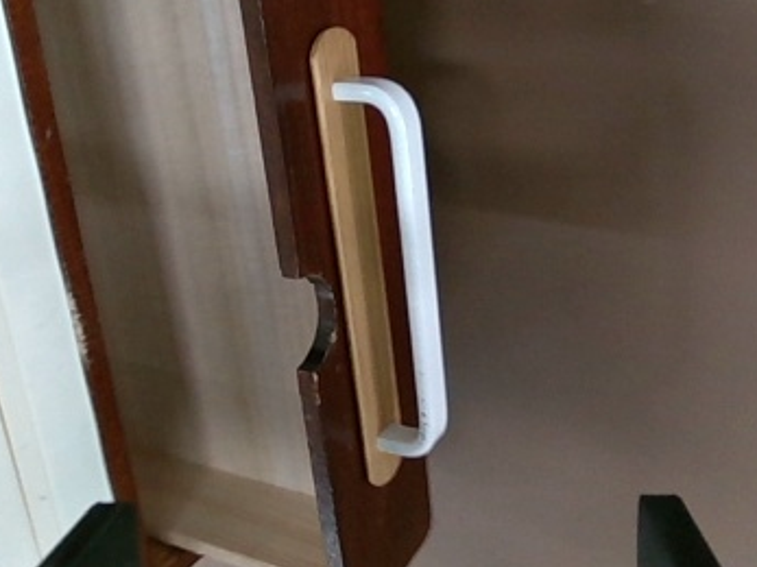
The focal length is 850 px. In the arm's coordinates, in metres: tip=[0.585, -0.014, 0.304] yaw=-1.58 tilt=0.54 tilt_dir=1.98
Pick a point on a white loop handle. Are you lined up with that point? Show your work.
White loop handle: at (402, 439)
Spot straight below the gripper: (715, 105)
Error right in the picture ~ -0.094 m
Error up in the picture ~ -0.131 m
Picture right, in the arm's axes = (cos(yaw), sin(yaw)) = (cos(-1.58), sin(-1.58)) = (-0.009, -1.000)
Picture up, in the arm's axes = (-sin(yaw), cos(yaw)) = (1.000, -0.009)
Move = error right * picture right + error up * picture up = -0.094 * (-0.009, -1.000) + (-0.131) * (1.000, -0.009) = (-0.130, 0.095) m
New position = tip + move = (0.585, -0.014) + (-0.130, 0.095) = (0.455, 0.081) m
Length of the move = sqrt((-0.130)**2 + 0.095**2) = 0.161 m
Lined up (within 0.02 m)? 0.161 >= 0.02, so no
